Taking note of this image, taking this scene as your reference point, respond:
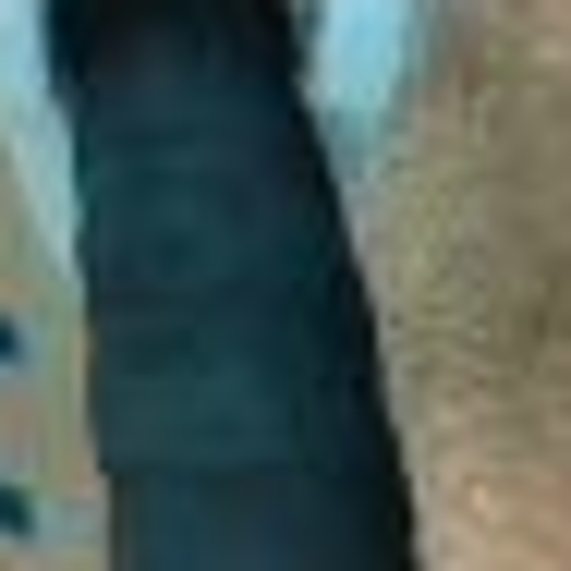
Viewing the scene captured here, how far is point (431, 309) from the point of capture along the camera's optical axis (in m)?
0.284

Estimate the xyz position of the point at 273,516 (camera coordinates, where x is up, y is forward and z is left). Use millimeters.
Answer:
(-20, 114, 1)

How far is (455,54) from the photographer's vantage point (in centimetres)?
30.5

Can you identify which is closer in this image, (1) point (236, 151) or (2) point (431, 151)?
(1) point (236, 151)

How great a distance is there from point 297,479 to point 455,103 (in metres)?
0.199

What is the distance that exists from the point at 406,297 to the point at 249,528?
0.177 m

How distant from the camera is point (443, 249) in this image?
0.289 metres

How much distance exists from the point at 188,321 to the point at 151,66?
3.1 centimetres

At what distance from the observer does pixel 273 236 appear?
0.126 m

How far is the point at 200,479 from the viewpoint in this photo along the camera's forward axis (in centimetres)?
11.6

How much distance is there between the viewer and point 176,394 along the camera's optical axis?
120mm

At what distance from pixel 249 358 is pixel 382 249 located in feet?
0.582

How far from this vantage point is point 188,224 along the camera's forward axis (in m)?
0.126

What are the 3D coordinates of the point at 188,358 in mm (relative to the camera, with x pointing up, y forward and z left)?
(-7, 121, 9)

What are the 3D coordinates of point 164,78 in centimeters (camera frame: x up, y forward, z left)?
(2.2, 13.5, 1.3)

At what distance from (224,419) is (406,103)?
0.200 meters

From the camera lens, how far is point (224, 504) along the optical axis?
115mm

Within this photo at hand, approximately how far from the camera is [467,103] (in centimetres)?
30.0
